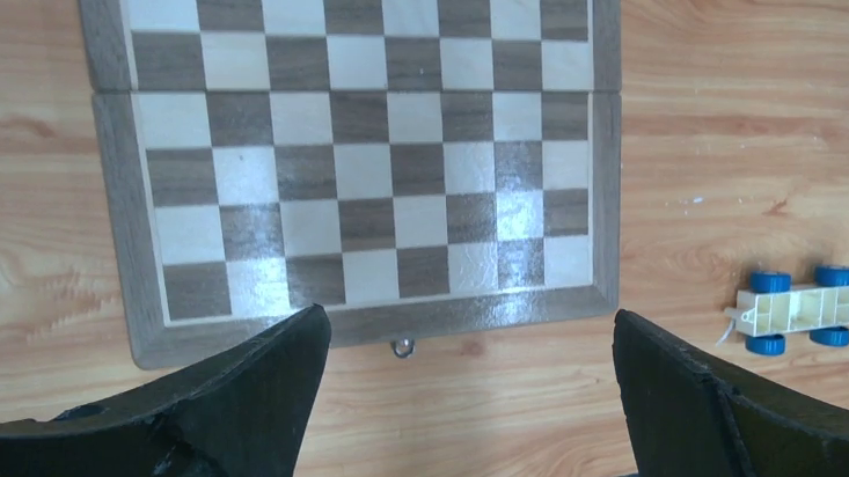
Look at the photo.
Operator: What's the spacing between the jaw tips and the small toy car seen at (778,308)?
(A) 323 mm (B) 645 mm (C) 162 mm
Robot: (A) 323 mm
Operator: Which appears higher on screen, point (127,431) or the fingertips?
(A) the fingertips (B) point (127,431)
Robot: (A) the fingertips
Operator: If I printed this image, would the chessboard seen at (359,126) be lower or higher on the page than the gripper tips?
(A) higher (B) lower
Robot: (A) higher
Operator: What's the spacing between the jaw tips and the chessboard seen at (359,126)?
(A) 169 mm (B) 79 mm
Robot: (A) 169 mm
